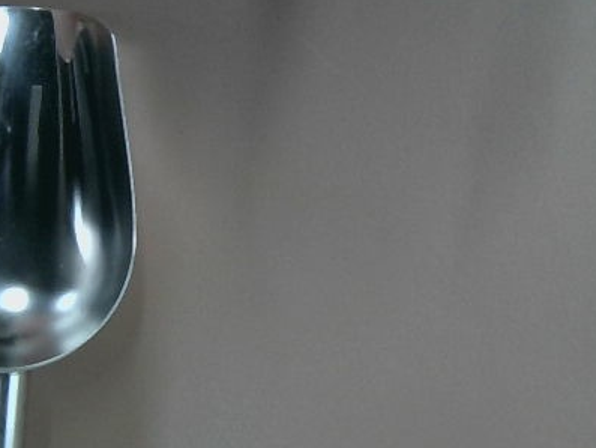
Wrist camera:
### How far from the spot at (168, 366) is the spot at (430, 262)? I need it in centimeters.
12.6

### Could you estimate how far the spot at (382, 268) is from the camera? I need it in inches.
12.2

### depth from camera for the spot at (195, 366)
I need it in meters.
0.309

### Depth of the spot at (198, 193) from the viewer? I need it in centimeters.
30.5

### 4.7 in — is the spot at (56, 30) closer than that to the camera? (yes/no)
no

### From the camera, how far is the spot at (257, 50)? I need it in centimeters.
30.2

